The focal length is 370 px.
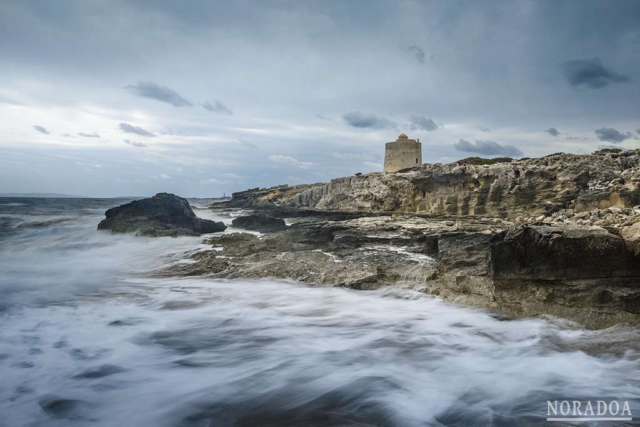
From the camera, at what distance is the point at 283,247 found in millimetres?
10555

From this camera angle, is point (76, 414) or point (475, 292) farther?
point (475, 292)

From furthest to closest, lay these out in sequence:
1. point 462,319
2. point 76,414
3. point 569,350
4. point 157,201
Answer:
point 157,201 > point 462,319 > point 569,350 > point 76,414

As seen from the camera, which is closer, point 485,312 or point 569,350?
point 569,350

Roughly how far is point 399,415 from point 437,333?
6.92 feet

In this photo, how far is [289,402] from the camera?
4.11 m

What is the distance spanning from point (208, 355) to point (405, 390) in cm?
278

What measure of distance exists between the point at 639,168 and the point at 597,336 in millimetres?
15742

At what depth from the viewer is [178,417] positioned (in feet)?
12.3

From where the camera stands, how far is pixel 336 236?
1188cm

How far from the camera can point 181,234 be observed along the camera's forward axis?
616 inches

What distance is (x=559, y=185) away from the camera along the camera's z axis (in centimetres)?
2012

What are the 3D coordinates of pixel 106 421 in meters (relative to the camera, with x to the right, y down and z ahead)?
(-2.10, 2.04, 3.66)

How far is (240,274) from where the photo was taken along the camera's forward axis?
29.0 feet

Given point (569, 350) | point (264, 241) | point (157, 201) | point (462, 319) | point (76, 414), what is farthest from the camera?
point (157, 201)

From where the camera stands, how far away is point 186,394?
4211 mm

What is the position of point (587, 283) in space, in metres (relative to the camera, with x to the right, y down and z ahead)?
(4.09, 1.07, 5.70)

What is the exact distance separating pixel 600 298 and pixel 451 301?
2.15 metres

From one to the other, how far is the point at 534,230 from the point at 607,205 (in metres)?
10.4

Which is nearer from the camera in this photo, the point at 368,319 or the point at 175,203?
the point at 368,319

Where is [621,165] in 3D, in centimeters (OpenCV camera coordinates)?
(1596, -251, 1973)

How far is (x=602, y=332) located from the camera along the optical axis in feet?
16.8

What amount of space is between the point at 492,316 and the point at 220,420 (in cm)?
436
